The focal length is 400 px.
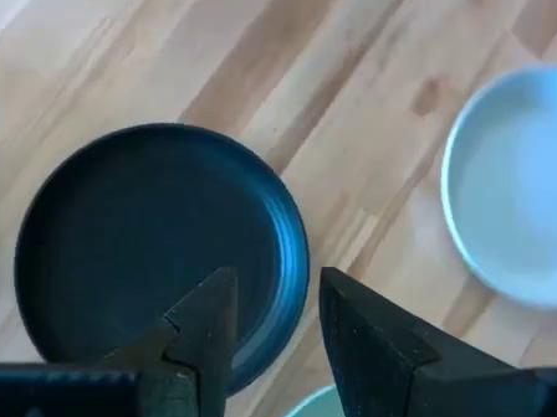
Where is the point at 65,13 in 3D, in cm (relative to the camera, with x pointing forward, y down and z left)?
(28.3, -14.3, 15.6)

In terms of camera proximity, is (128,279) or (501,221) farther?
(501,221)

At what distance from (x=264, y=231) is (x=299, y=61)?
140mm

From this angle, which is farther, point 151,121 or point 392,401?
point 151,121

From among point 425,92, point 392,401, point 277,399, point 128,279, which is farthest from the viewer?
point 425,92

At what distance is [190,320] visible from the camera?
71 millimetres

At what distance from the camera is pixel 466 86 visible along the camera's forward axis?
1.191ft

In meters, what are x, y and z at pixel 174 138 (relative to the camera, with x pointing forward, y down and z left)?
(0.281, -0.050, 0.074)

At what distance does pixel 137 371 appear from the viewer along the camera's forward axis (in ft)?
0.11

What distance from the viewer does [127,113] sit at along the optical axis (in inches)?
11.47

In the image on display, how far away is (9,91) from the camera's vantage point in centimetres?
27.1

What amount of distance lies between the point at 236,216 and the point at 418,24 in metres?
0.23

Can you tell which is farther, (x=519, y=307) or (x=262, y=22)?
(x=519, y=307)

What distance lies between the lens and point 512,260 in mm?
358

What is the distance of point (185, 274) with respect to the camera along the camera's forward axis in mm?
292

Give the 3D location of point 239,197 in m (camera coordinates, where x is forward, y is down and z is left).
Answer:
(0.301, -0.008, 0.030)

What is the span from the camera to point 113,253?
0.28 meters

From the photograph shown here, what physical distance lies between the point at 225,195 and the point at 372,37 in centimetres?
18.2

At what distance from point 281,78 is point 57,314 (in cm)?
24.1

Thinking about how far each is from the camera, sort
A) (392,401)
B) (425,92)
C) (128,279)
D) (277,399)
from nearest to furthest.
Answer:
(392,401)
(128,279)
(277,399)
(425,92)

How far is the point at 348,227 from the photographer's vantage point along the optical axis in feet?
1.08

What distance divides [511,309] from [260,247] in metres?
0.23

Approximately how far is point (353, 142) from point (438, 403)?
0.963 ft
